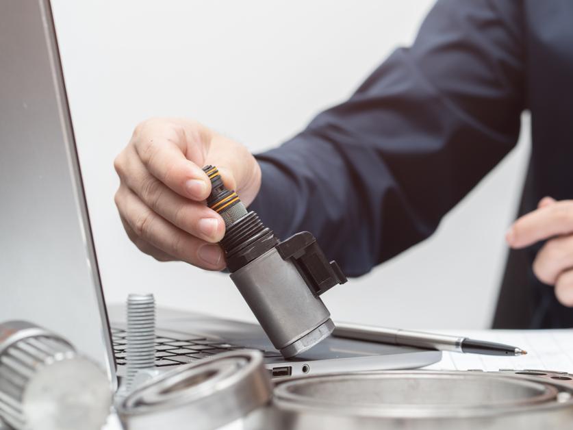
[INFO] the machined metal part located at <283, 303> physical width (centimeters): 3
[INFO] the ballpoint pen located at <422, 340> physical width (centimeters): 1
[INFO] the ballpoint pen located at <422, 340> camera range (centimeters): 74
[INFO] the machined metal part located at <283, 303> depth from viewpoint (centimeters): 67
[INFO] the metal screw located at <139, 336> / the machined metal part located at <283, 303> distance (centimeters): 9
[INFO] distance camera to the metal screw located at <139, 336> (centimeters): 62
